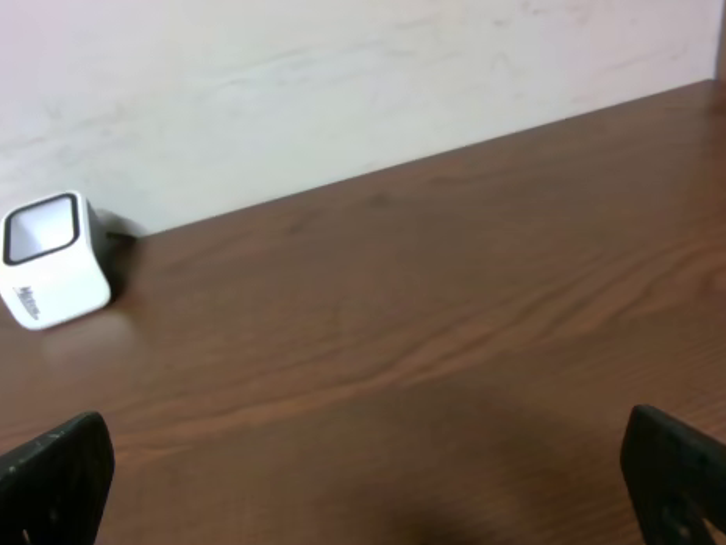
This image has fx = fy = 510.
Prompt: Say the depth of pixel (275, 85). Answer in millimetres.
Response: 540mm

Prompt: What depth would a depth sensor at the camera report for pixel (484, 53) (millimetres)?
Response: 560mm

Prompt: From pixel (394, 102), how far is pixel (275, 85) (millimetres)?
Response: 132mm

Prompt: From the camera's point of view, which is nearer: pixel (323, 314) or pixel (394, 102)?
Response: pixel (323, 314)

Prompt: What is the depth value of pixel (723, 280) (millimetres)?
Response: 329mm

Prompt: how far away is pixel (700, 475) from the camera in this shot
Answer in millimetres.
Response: 75mm

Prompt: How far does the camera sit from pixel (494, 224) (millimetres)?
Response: 449mm

